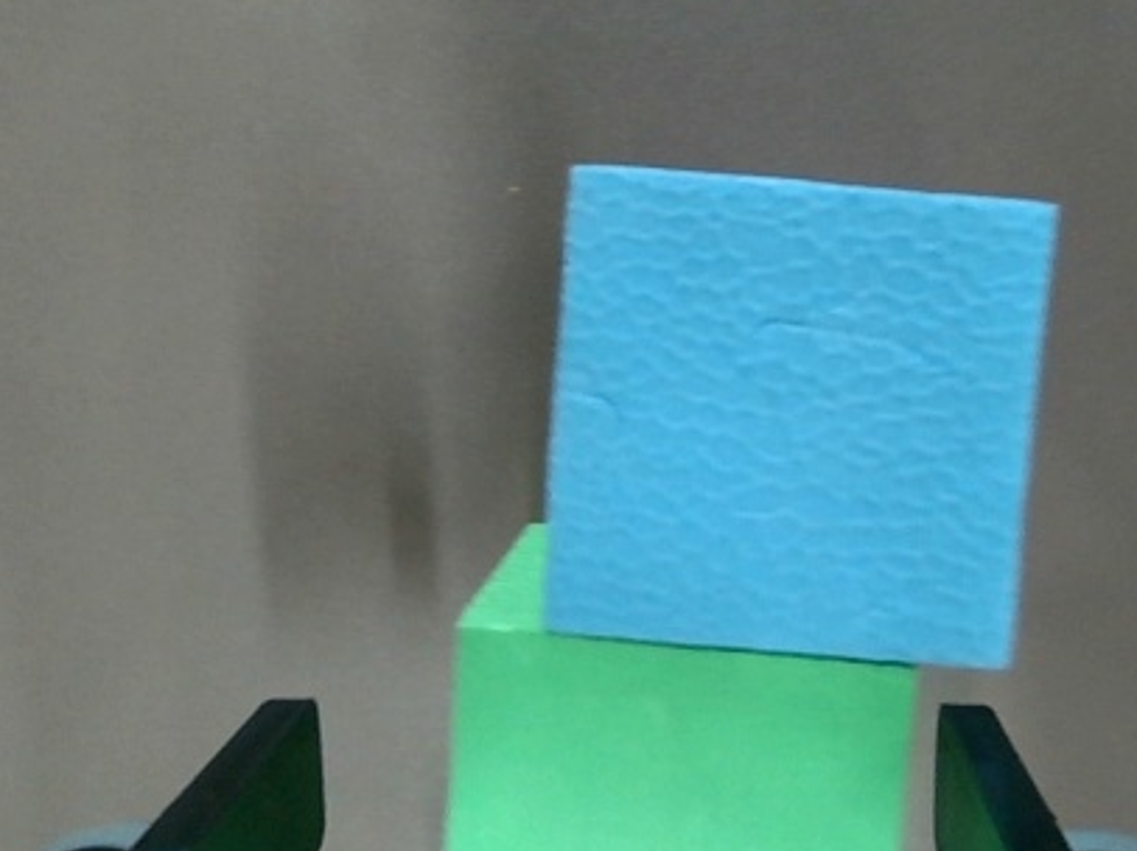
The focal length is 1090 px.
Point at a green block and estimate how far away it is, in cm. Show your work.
Pixel: (670, 844)
Endpoints: (453, 770), (903, 798)
Apparent size = sqrt((903 - 453)^2 + (798 - 770)^2) = 451 px
True size: about 5.9 cm
Distance = focal length * true size / apparent size = 1090 * 5.9 / 451 = 14.3 cm
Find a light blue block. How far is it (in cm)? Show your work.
Pixel: (802, 362)
Endpoints: (555, 396), (1029, 436)
Apparent size = sqrt((1029 - 555)^2 + (436 - 396)^2) = 476 px
True size: about 5.9 cm
Distance = focal length * true size / apparent size = 1090 * 5.9 / 476 = 13.5 cm
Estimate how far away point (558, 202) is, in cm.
19.5
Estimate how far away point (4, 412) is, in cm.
19.9
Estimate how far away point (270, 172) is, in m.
0.195
